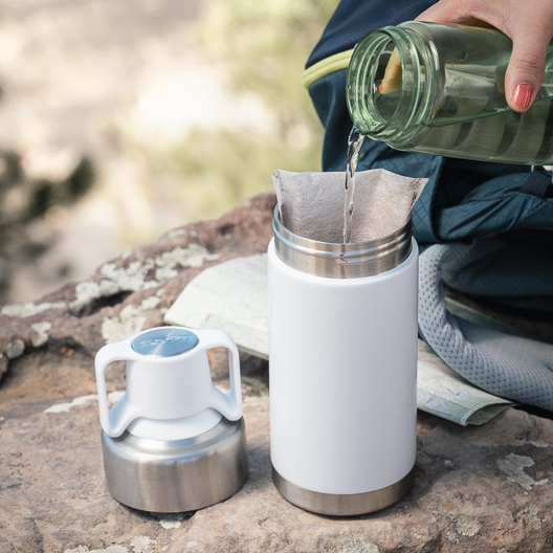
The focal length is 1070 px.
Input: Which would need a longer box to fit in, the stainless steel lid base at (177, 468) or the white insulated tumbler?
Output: I'd go with the white insulated tumbler.
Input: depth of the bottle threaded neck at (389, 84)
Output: Maybe 0.620 m.
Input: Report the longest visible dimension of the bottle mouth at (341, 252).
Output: I'd say 0.072 m.
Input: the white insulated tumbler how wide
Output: About 0.082 m across.
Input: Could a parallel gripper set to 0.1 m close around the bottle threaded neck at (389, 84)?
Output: yes
